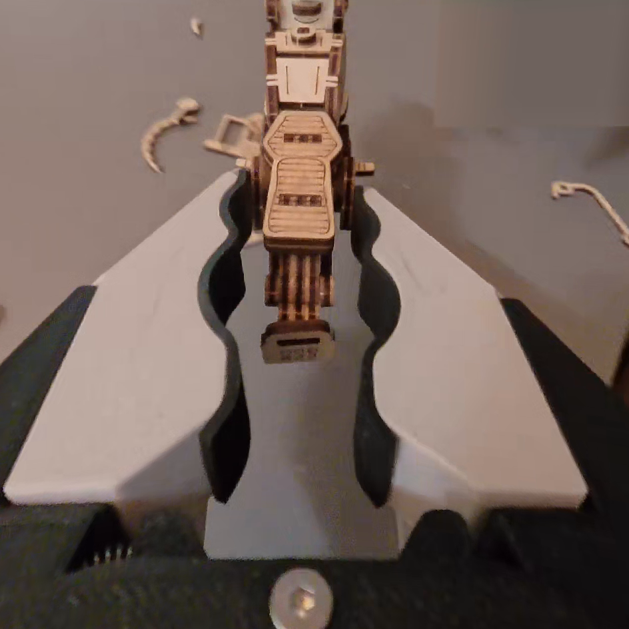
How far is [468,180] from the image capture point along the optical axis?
25.3 centimetres

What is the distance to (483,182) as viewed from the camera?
253mm

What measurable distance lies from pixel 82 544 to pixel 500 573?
4.4cm

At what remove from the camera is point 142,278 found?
97mm

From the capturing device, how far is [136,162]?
0.756 feet

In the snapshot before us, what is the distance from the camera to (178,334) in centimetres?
8.6

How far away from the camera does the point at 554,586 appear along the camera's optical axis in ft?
0.197

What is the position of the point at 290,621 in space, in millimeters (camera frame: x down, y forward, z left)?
(28, 56, 2)

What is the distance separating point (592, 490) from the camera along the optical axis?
0.223ft

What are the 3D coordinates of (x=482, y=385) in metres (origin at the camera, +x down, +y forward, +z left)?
(0.009, 0.080, -0.024)

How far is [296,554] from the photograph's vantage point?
0.182 metres

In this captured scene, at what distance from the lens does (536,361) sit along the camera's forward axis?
8.3 centimetres

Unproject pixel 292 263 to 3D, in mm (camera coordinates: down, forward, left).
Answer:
(-13, 119, 5)
